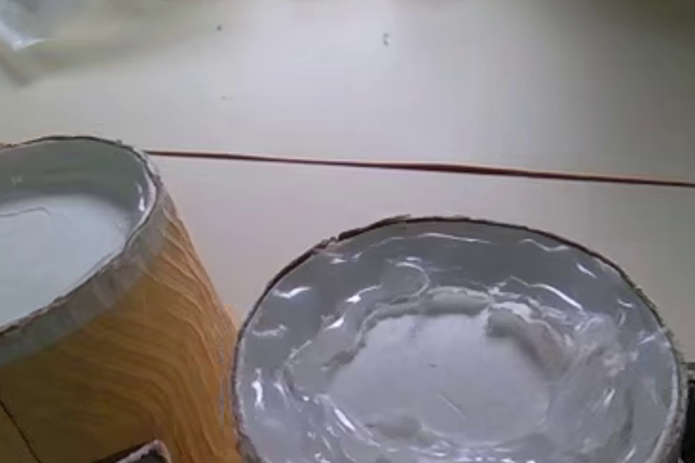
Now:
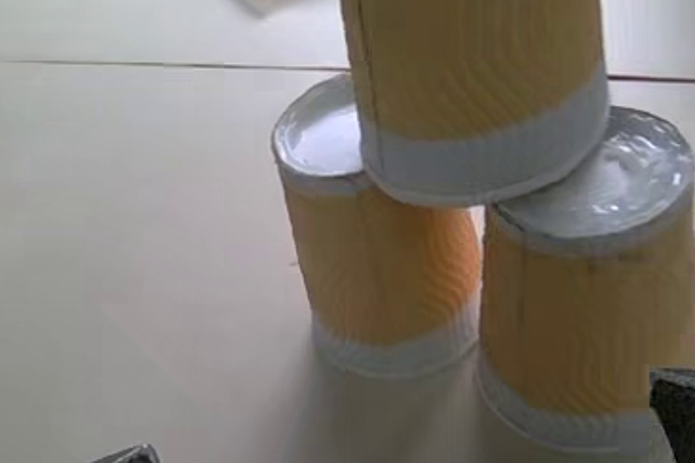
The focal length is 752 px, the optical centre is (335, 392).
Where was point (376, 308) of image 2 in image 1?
out of view
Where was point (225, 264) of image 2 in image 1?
out of view
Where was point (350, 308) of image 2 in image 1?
out of view
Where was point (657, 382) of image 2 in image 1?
on the gripper
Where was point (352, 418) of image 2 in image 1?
out of view
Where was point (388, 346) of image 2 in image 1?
out of view
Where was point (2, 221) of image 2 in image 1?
out of view
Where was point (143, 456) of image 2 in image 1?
on the gripper
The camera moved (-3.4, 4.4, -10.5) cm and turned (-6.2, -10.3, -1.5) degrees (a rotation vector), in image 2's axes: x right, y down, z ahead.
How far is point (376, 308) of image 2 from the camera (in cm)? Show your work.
Same point in image 1: out of view, so can't triangulate
Depth by eye ≈ 25.0 cm
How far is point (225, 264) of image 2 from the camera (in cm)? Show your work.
Same point in image 1: out of view, so can't triangulate
Depth by eye ≈ 32.9 cm
